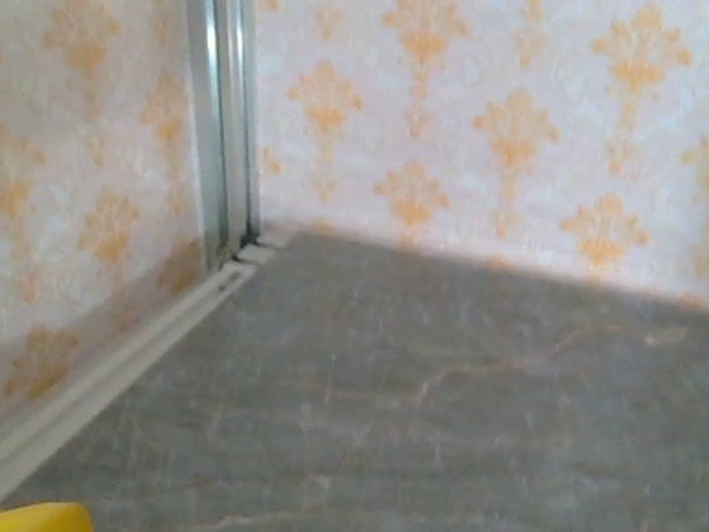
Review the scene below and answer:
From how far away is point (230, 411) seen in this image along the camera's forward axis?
37.3 cm

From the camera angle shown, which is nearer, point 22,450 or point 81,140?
point 22,450

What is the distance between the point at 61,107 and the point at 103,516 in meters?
0.237

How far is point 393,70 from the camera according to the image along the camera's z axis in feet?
1.671

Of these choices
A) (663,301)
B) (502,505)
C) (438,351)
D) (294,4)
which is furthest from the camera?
(294,4)

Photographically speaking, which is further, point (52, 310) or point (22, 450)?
point (52, 310)

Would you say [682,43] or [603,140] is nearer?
[682,43]

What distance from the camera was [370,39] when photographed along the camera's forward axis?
507mm

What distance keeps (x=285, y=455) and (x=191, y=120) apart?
29.4 cm

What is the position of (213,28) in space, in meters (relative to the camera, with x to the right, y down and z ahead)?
(-0.098, -0.168, 0.521)

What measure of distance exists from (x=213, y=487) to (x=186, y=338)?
123 mm

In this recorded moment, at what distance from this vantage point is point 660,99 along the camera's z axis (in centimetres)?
44.6

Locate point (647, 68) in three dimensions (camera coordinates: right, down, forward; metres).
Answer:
(0.185, -0.125, 0.442)

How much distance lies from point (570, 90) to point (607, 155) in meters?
0.050

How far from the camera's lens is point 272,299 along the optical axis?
47.2cm

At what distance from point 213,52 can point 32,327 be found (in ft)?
0.740

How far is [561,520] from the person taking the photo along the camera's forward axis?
0.308 metres

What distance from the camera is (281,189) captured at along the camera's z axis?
58.5 centimetres

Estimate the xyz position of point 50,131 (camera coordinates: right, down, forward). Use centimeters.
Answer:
(-17.1, -7.6, 42.6)

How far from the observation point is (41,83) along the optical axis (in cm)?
41.3

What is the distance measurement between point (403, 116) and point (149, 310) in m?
0.233

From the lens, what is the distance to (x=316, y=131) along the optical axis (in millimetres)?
552

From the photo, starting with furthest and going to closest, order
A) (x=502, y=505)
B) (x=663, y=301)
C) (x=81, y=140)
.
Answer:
1. (x=663, y=301)
2. (x=81, y=140)
3. (x=502, y=505)
